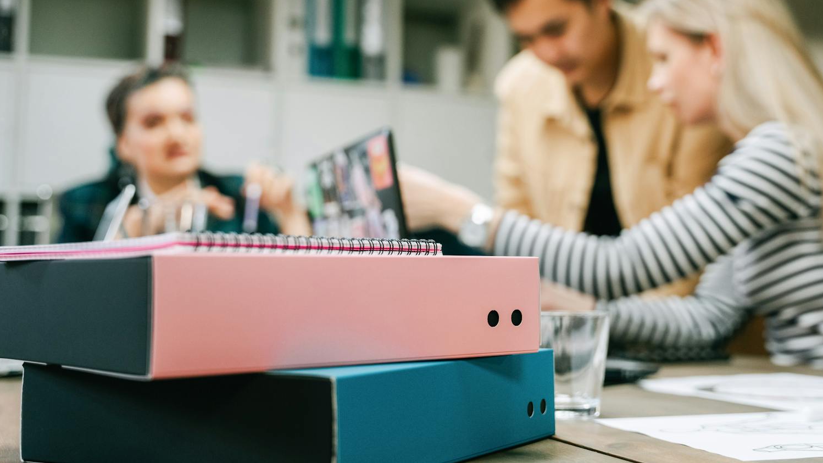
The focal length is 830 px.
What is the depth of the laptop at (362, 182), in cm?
105.6
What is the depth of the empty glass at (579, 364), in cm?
68.2
